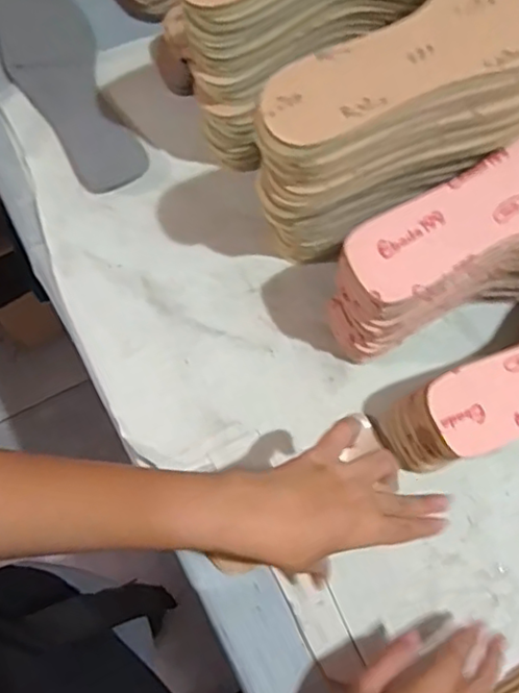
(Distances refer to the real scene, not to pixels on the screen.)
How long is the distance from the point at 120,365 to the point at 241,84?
9.15 inches

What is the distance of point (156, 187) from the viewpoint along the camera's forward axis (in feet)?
1.963

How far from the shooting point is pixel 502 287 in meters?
0.518

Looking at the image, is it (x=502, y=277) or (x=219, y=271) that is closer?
(x=502, y=277)

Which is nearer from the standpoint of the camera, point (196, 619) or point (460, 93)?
point (460, 93)

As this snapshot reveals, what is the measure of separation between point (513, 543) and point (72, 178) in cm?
48.4

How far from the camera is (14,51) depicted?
0.637 m

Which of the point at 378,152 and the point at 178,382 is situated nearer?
the point at 378,152

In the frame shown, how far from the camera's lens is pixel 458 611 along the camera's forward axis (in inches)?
18.47

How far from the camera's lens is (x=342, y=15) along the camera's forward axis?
1.528 ft

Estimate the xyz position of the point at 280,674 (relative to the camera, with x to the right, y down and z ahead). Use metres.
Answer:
(0.016, 0.240, 0.461)

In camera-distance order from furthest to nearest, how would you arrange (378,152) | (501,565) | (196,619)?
(196,619)
(501,565)
(378,152)

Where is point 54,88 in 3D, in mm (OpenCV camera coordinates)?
(-188, -236, 621)

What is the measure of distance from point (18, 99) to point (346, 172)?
1.192 feet

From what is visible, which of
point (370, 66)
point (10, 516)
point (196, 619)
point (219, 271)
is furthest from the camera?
point (196, 619)

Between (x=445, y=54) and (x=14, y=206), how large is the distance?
1.287 feet

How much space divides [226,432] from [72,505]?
0.615ft

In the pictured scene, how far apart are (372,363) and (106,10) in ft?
1.477

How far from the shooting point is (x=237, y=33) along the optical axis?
43.0 cm

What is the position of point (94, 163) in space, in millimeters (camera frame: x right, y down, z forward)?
(-146, -161, 593)

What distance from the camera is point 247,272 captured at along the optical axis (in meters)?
0.569

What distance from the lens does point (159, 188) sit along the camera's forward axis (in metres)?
0.597

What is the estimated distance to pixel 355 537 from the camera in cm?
37.3
